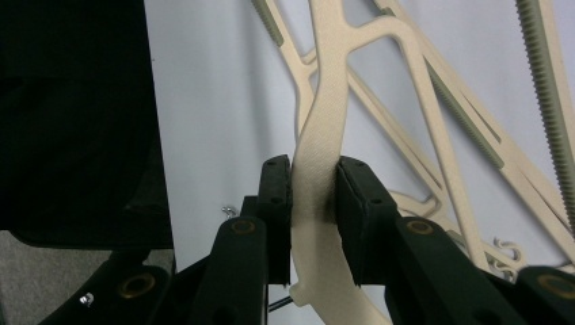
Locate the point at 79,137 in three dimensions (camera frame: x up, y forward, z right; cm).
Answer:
(2.1, 25.3, -17.9)

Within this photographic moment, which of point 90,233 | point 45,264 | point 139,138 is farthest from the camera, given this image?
point 45,264

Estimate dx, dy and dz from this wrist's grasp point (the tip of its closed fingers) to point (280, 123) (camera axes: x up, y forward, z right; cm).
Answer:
(3.5, 11.1, -1.4)

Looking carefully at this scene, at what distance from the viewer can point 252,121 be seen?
22.2cm

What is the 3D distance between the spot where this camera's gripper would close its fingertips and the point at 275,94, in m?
0.123

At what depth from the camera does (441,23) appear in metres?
0.217

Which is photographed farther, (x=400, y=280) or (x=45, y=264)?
(x=45, y=264)

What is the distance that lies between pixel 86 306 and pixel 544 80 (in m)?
0.136

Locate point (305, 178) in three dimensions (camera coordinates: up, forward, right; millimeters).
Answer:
(-5, 87, 6)

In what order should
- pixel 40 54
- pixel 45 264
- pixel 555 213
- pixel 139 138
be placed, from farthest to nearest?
1. pixel 45 264
2. pixel 139 138
3. pixel 555 213
4. pixel 40 54

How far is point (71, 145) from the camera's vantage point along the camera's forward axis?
0.252 m

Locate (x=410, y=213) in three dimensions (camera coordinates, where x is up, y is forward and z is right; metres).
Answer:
(-0.041, 0.233, 0.097)

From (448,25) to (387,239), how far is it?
0.700 feet

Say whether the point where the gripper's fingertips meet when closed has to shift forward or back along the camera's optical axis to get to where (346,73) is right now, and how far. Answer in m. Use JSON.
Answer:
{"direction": "back", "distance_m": 0.030}

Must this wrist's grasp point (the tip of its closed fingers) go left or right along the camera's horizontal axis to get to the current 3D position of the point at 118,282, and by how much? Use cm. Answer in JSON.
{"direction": "left", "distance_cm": 4.1}

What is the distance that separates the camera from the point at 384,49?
21.9cm

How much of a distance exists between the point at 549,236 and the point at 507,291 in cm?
25.2

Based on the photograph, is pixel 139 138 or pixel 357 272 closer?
pixel 357 272

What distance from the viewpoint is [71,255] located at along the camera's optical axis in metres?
0.864

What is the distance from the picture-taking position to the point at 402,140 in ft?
0.742

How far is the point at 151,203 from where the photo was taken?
0.351 m

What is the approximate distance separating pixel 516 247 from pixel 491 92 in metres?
0.128

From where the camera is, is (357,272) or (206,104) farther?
(206,104)

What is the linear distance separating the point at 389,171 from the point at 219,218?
0.139 meters

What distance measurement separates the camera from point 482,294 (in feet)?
0.161

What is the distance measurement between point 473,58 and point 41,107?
0.333 meters

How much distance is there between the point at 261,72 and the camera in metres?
0.218
